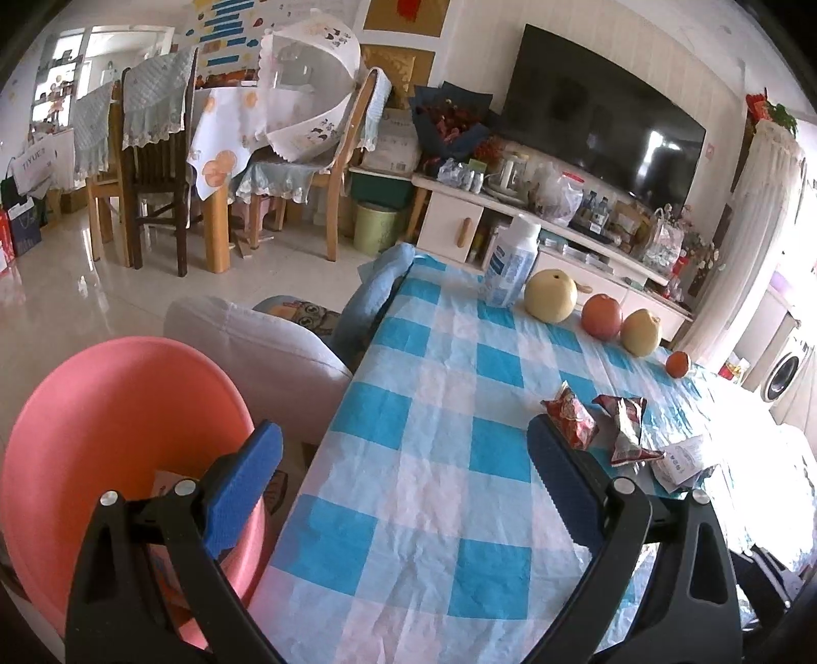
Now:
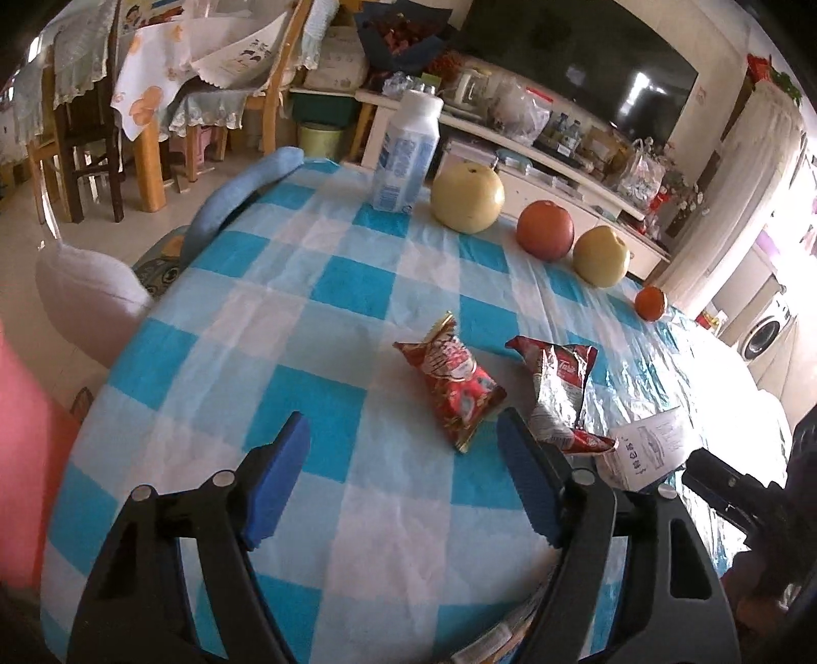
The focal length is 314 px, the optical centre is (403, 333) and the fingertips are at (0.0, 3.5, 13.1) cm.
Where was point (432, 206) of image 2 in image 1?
[525, 302]
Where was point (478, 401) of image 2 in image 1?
[588, 433]
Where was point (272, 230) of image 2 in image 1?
[427, 320]
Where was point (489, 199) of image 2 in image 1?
[568, 298]
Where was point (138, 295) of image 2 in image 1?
[336, 363]
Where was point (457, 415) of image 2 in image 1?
[580, 441]
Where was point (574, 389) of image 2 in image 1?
[636, 425]
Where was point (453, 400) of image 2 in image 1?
[578, 432]
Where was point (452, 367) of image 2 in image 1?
[577, 412]
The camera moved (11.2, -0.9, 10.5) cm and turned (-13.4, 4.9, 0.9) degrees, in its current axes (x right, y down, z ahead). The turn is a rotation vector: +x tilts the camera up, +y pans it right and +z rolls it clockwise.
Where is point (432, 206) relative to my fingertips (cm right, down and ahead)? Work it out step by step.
In image 1: (525, 302)
Lens distortion: too large to triangulate
Estimated depth ≈ 32.9 cm
Right of the camera ≈ 3.2 cm
Down from the camera ≈ -14.3 cm
Offset = (right, down, depth) - fingertips = (3.2, -14.3, 32.9) - (0.0, 3.5, 13.1) = (3.2, -17.8, 19.8) cm
Between the fingers? no
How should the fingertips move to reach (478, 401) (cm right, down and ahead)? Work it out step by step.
In image 1: (588, 433)
Lens distortion: too large to triangulate
Estimated depth ≈ 17.4 cm
Right of the camera ≈ 4.3 cm
Down from the camera ≈ 3.9 cm
Offset = (right, down, depth) - fingertips = (4.3, 3.9, 17.4) - (0.0, 3.5, 13.1) = (4.3, 0.4, 4.3) cm
Between the fingers? no
